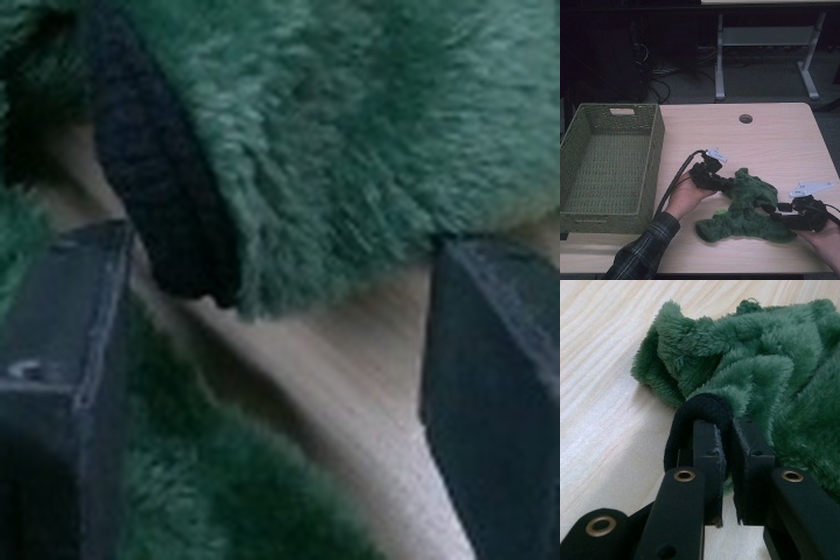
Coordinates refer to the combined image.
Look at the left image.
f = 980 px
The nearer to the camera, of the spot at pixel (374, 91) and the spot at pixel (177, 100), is the spot at pixel (177, 100).
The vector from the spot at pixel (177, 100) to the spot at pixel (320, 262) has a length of 0.02 metres.
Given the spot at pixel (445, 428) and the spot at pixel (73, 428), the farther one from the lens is the spot at pixel (445, 428).
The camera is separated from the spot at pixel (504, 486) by 0.08 metres.
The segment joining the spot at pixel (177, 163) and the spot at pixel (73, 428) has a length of 0.03 metres.
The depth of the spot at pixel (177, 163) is 0.08 metres.
